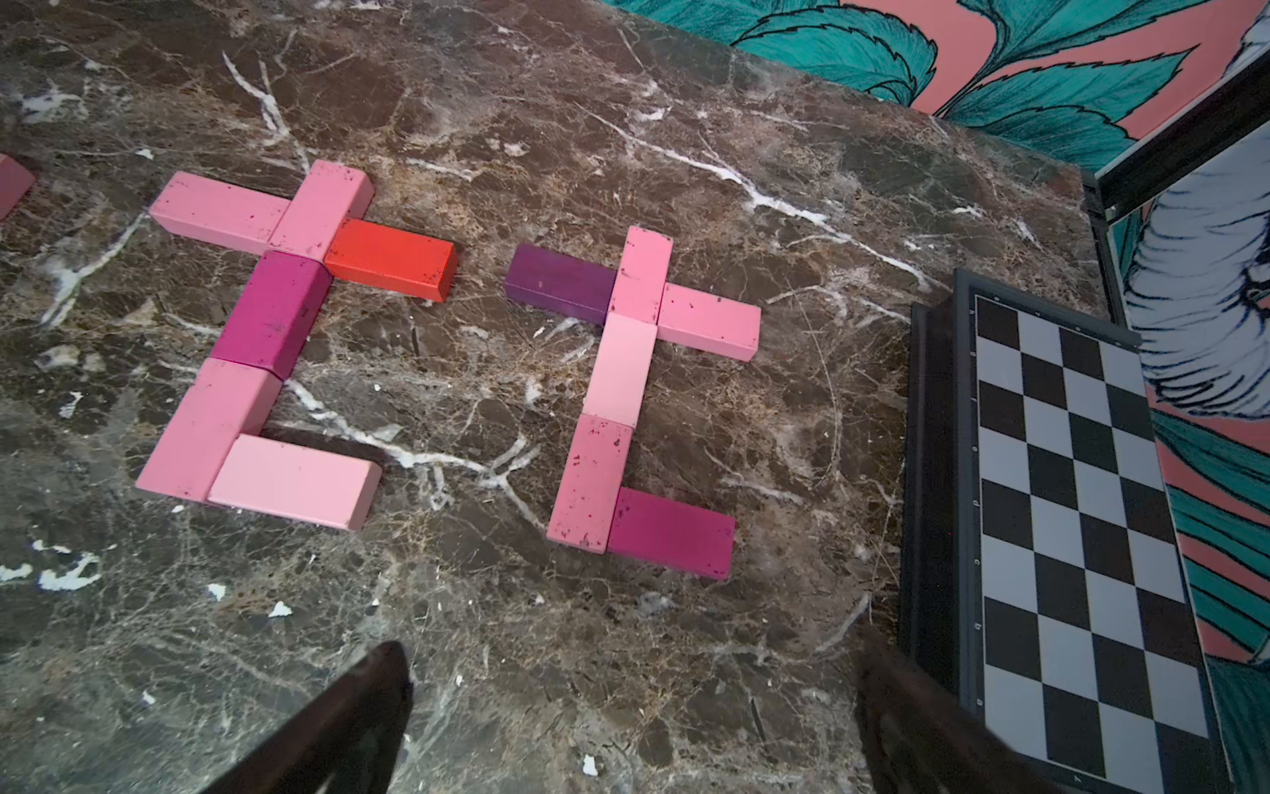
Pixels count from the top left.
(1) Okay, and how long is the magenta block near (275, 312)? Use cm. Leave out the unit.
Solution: 5.8
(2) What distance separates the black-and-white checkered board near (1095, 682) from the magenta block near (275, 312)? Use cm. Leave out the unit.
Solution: 42.3
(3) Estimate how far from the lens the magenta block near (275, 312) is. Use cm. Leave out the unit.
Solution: 22.2
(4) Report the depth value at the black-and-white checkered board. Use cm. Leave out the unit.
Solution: 20.3
